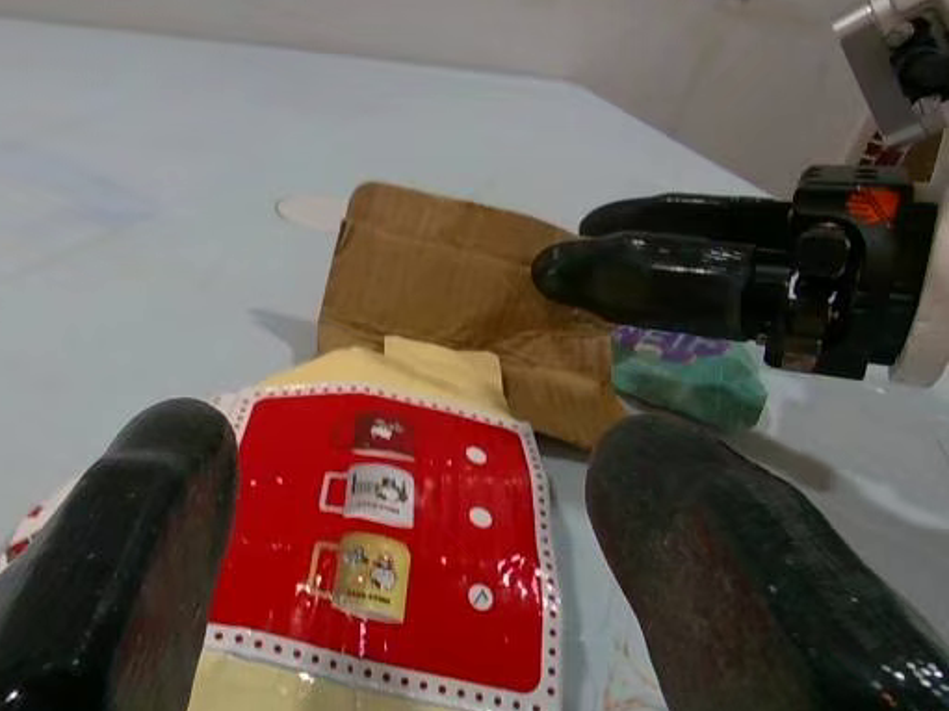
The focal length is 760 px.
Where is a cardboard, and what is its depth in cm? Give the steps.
Location: (426, 268)
Edge pixels: (335, 251), (610, 351)
Size in pixels = sqrt((610 - 335)^2 + (351 - 251)^2) = 293 px
Real size: about 10.8 cm
Distance = focal length * real size / size in pixels = 760 * 10.8 / 293 = 28.0 cm
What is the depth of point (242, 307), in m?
0.291
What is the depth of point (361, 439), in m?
0.193
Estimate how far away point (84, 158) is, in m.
0.395
